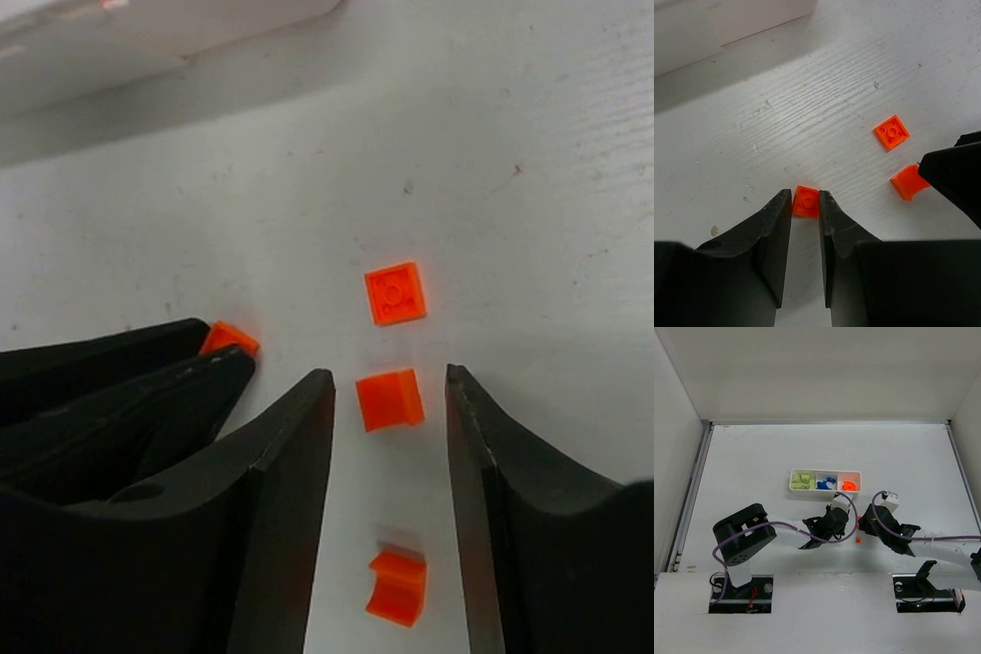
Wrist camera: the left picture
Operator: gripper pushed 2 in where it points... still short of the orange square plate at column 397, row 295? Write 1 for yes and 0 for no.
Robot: 0
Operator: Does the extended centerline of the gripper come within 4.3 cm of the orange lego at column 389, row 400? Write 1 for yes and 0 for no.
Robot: 1
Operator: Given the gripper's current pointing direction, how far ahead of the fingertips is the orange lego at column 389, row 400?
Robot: Roughly 0.9 cm.
